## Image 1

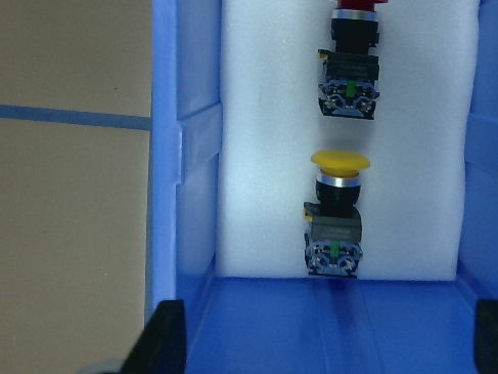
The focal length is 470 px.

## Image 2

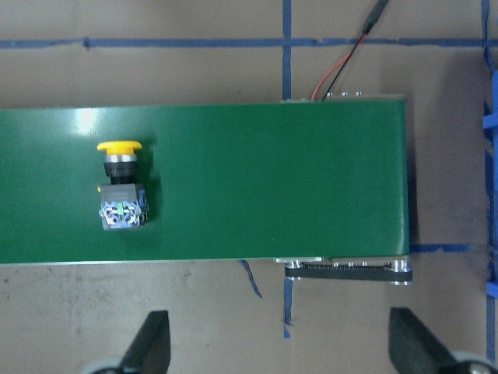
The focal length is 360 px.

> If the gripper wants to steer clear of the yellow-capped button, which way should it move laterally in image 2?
Right
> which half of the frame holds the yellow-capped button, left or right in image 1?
Right
